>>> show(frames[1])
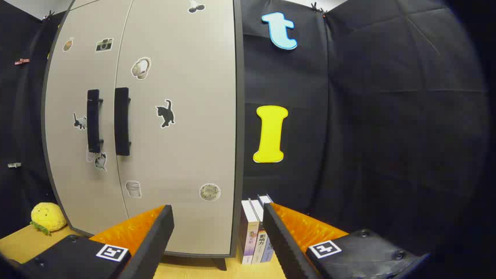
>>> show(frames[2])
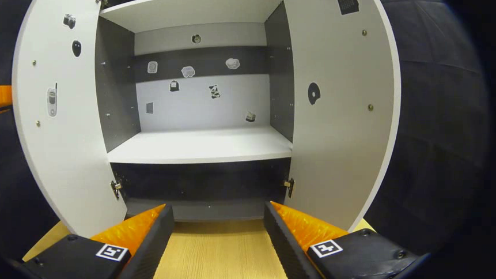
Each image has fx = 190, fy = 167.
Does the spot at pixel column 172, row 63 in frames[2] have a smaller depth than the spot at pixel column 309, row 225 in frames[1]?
No.
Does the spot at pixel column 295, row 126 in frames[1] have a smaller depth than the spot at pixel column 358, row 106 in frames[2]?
No.
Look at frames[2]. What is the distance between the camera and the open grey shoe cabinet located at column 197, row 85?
58.3 cm.
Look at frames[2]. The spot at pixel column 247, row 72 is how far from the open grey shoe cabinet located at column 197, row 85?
17.8 cm.
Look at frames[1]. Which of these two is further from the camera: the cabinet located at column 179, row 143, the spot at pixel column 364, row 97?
The spot at pixel column 364, row 97.
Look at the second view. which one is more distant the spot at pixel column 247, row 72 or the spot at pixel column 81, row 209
The spot at pixel column 247, row 72.
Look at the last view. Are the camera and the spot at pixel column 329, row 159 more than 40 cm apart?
No.
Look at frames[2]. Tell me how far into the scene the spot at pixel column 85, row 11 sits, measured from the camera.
17.5 cm.
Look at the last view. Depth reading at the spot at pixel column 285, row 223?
11.7 cm.
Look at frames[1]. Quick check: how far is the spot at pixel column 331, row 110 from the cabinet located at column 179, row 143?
87.6 cm.
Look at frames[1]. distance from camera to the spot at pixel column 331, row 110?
94.2 cm.
